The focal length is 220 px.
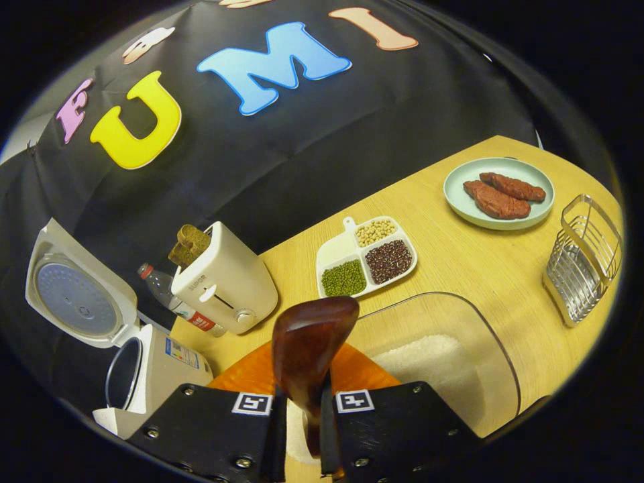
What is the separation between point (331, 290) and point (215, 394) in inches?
10.30

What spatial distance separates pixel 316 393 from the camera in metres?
0.077

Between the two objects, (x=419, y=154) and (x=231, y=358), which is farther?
(x=419, y=154)

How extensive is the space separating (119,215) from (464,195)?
3.066 ft

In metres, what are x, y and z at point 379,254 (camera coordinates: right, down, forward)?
(0.088, 0.022, 0.324)

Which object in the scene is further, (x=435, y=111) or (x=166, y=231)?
(x=166, y=231)

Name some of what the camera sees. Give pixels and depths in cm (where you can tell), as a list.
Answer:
- water bottle (169,302)
- dark wooden spoon (310,342): 6.7 cm
- wire chopstick holder (585,258)
- cooker (159,369): 15.7 cm
- clear rice container (461,348)
- wooden table (475,261): 23.1 cm

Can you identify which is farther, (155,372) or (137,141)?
(137,141)

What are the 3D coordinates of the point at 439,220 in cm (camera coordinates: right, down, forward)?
(19.8, -4.1, 32.7)

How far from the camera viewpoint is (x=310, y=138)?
19.36 inches

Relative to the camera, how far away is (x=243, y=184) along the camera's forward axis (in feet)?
1.736

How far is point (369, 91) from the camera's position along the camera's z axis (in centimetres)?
42.8

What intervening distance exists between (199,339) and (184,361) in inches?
7.95

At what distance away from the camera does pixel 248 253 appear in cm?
37.6

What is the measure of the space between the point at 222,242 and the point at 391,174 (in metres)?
0.476

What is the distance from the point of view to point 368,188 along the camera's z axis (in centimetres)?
57.2

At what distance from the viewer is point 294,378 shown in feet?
0.235

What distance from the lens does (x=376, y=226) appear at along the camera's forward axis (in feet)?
1.242
